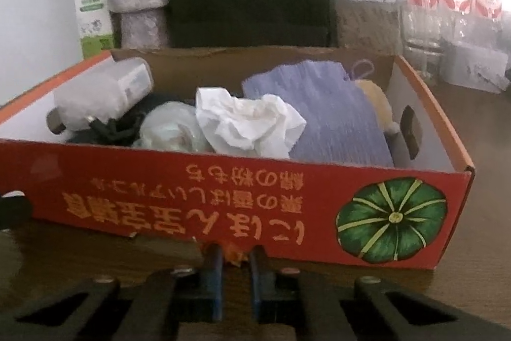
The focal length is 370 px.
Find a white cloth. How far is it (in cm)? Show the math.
Position in the image: (266, 127)
Edges: (196, 117), (302, 131)
Span in pixels = √((302 − 196)² + (131 − 117)²) = 107 px
Actual span ≈ 7.4 cm
Depth = focal length × actual span / span in pixels = 370 × 7.4 / 107 = 25.6 cm
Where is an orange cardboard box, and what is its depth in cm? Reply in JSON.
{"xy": [343, 214], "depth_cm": 18.3}
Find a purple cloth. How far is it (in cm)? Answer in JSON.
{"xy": [343, 132], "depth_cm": 25.7}
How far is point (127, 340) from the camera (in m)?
0.061
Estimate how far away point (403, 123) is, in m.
0.291
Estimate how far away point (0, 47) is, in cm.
86.7
